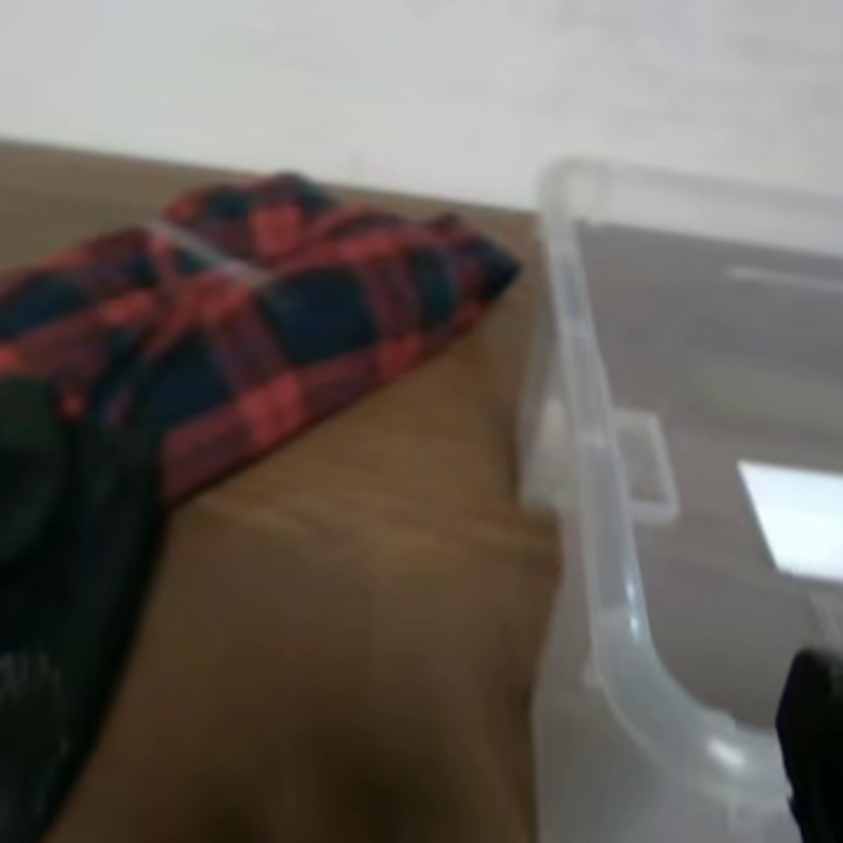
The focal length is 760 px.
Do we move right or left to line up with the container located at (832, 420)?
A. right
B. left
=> A
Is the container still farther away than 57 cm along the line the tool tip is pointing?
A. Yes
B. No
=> B
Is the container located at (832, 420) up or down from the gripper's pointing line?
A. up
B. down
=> B
